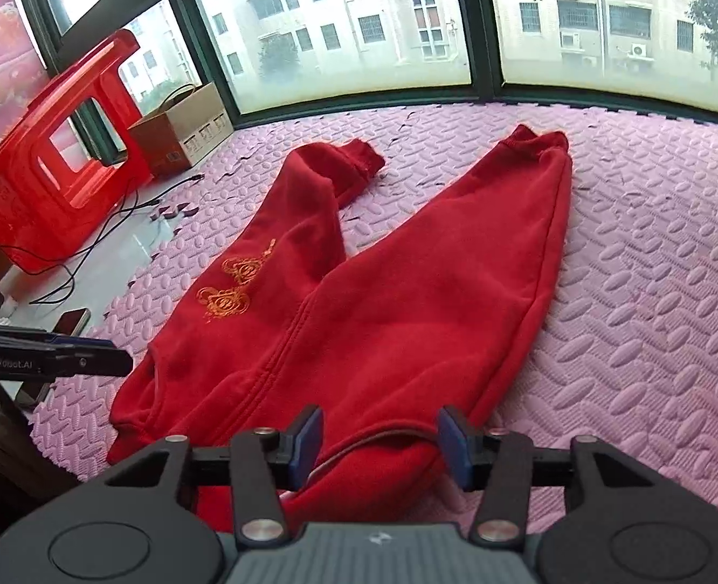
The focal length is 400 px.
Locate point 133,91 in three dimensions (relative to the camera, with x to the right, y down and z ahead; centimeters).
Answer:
(-61.9, -55.2, 86.7)

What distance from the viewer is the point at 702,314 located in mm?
223

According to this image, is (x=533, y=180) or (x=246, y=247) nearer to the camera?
(x=533, y=180)

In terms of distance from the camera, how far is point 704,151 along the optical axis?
37.7 centimetres

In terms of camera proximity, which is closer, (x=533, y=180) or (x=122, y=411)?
(x=122, y=411)

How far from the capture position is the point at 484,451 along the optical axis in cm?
8.8

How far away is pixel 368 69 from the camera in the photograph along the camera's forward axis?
2.320ft

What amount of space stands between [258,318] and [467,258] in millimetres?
177

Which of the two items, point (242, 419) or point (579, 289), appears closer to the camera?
point (242, 419)

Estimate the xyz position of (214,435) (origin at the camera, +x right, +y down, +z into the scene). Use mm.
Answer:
(-97, 94, 241)

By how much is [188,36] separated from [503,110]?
0.69 meters

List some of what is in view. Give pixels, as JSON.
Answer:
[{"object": "red plastic stool", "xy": [52, 186]}]

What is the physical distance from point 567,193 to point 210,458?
360mm

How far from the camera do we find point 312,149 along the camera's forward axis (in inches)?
18.12

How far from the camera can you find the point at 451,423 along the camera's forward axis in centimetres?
10.9

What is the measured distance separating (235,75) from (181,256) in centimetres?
57.1

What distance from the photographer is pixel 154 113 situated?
78.6 cm

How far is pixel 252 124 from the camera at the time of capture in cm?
85.1
